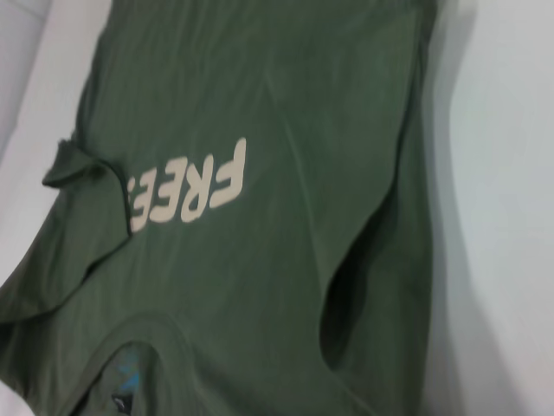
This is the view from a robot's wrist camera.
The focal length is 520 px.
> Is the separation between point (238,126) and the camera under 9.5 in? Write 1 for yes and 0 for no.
0
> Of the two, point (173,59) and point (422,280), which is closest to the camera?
point (422,280)
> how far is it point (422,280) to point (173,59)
about 13.9 in
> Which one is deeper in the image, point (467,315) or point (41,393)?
point (41,393)
